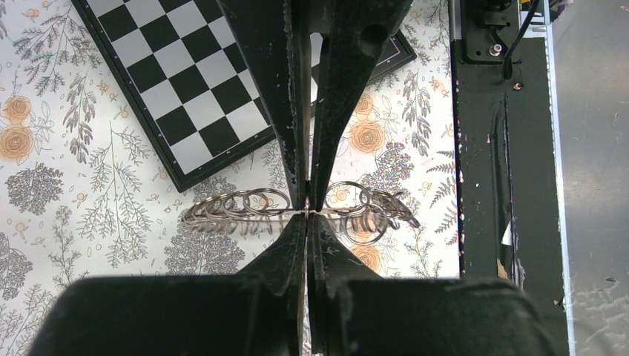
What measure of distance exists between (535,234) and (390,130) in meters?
0.21

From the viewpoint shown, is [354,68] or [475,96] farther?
[475,96]

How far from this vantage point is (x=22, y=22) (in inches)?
15.10

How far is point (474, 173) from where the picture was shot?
0.39m

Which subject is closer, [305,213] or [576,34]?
[305,213]

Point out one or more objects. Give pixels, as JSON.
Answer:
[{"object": "keyring", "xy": [245, 204]}]

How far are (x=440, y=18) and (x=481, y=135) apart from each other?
6.33 inches

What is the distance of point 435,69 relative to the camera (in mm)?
399

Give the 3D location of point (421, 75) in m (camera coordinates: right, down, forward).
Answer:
(0.132, -0.133, 0.398)

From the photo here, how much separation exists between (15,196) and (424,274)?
478 millimetres

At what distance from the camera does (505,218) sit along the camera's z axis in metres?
0.38

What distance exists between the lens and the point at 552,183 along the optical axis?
1.262ft

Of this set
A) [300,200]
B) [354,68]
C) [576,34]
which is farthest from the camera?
[576,34]

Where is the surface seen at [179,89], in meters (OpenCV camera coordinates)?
(-0.155, -0.105, 0.361)

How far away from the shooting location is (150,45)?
365mm

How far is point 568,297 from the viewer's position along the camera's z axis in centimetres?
37.1

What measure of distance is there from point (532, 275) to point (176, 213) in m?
0.42

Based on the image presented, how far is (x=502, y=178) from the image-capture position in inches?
15.13
